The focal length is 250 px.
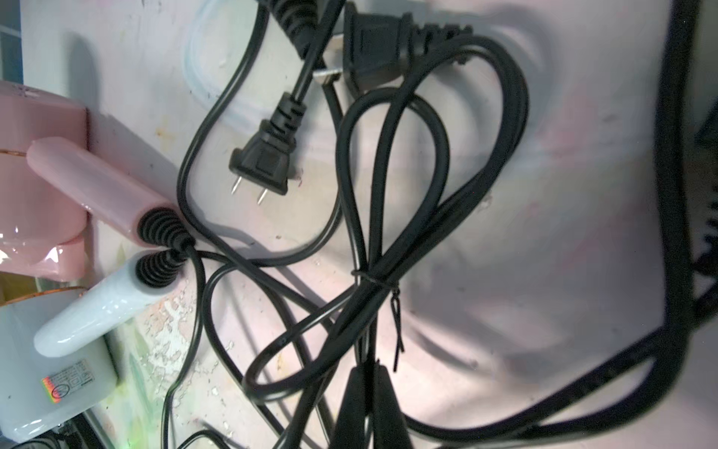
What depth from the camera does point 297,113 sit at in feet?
0.372

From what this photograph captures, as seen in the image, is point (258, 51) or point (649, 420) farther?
point (258, 51)

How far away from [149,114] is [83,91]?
0.331 ft

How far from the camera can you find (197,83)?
0.511 ft

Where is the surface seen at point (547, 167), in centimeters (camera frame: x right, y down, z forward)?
(6.3, -2.0, 8.5)

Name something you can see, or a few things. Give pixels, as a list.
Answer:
- tied cord (373, 277)

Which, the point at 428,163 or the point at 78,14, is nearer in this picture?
the point at 428,163

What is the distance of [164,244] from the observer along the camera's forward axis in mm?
160

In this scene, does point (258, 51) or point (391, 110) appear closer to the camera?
point (391, 110)

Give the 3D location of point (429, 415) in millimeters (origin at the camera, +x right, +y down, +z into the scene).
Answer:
(31, 79, 116)

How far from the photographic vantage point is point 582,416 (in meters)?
0.088

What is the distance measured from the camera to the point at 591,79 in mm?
77

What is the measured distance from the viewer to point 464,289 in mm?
103

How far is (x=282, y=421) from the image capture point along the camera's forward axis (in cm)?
16.2

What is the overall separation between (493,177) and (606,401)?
0.273 ft

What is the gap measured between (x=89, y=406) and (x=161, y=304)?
136mm

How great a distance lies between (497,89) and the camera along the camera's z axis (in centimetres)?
8.8

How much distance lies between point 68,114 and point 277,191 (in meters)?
0.214
